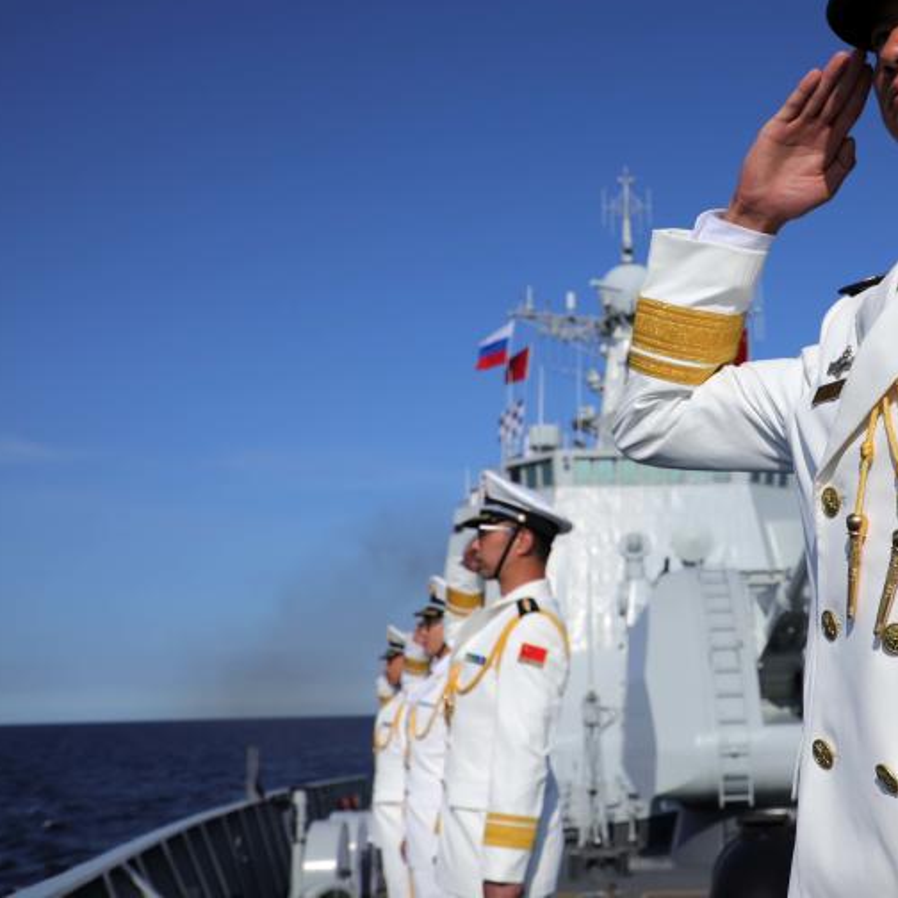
<question>how far the surface at [526, 683] from the surface at [879, 501]
(Unit: feet) Roughly is fine.</question>
<answer>8 ft</answer>
<question>Say the depth of the white uniform sleeve at pixel [521, 745]. (Unit: feet) Roughly is fine.</question>
<answer>12 ft</answer>
<question>Length of the straight line joining the surface at [759, 187] and the white uniform sleeve at pixel [521, 745]? (Unit: feet) Roughly is fine.</question>
<answer>7 ft</answer>
<question>Which is the far one, the surface at [759, 187] or the surface at [879, 501]?</question>
<answer>the surface at [759, 187]</answer>
